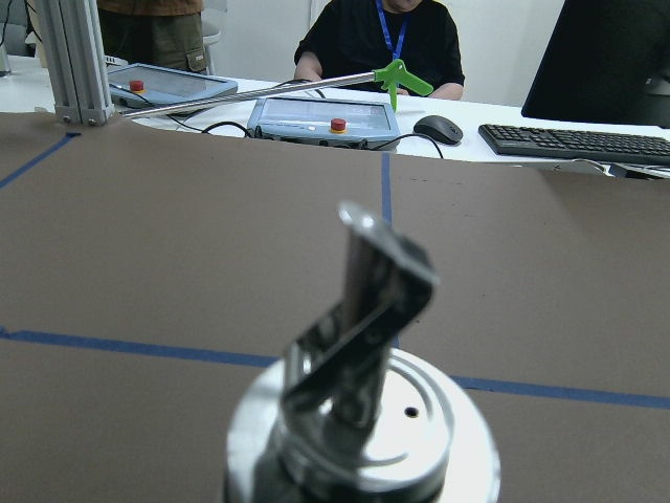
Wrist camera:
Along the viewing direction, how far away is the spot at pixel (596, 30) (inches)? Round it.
26 inches
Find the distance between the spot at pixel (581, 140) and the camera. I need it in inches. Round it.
41 inches
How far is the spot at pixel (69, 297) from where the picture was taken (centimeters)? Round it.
36 centimeters
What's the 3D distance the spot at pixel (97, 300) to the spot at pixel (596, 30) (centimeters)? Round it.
70 centimeters
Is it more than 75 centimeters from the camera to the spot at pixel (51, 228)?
nope
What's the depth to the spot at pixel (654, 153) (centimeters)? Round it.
101 centimeters
